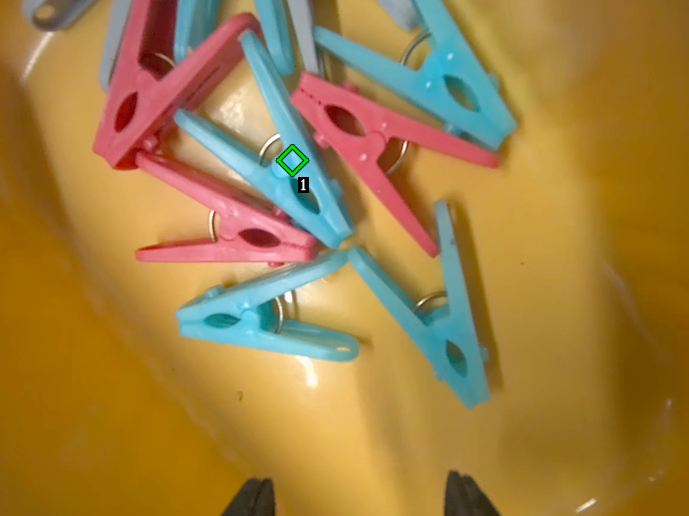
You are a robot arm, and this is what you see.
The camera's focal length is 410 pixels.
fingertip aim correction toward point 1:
left by 2 cm / up by 6 cm
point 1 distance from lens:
11 cm
